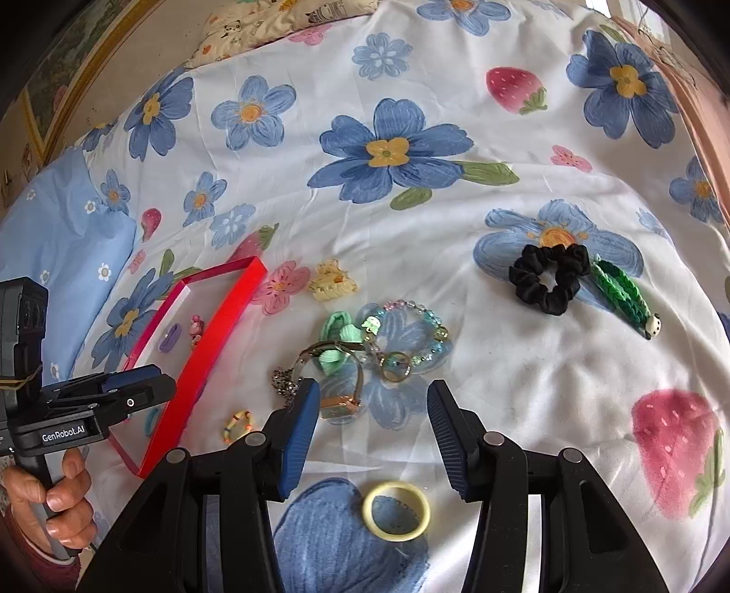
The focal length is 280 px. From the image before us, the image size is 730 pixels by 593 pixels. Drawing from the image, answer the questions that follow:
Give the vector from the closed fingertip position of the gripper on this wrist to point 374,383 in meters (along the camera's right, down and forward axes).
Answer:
(0.002, 0.015, 0.072)

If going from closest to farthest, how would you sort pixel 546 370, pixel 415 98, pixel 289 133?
pixel 546 370 < pixel 415 98 < pixel 289 133

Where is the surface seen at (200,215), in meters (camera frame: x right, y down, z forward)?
(-0.383, -0.219, 0.521)

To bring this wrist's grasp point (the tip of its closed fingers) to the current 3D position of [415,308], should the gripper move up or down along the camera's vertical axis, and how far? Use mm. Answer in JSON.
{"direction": "up", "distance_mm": 40}

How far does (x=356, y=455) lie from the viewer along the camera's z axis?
16.4 cm

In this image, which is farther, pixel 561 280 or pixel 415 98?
pixel 415 98

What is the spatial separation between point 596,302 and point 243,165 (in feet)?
2.06

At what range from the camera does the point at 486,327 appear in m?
0.20

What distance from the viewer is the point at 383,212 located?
12.93 inches

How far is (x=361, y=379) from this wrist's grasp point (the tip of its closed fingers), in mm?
71

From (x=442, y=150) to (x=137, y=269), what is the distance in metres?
0.74

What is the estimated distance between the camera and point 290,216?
40.2 cm

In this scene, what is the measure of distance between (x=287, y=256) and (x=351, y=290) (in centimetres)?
12.8

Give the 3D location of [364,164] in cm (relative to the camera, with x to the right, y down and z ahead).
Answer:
(-1.0, -25.4, 43.6)

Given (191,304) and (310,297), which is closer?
(310,297)

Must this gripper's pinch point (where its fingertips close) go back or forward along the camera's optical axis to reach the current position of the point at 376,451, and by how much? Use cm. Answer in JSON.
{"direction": "forward", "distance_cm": 3.4}

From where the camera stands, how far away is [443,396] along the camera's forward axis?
4.03 inches

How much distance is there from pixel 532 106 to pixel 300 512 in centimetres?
63.5

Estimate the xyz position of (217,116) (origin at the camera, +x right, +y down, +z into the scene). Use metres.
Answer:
(-0.316, -0.407, 0.412)

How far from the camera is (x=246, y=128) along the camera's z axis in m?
0.44

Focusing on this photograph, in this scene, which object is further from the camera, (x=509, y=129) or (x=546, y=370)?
(x=509, y=129)

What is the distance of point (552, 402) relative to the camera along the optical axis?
14.7 cm

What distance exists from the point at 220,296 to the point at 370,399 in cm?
27.1

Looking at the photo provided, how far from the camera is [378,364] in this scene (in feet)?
0.69

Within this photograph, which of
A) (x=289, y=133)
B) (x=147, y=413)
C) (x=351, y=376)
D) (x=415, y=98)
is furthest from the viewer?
(x=289, y=133)

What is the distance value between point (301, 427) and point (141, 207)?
867mm

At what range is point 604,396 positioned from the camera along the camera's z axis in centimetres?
13.3
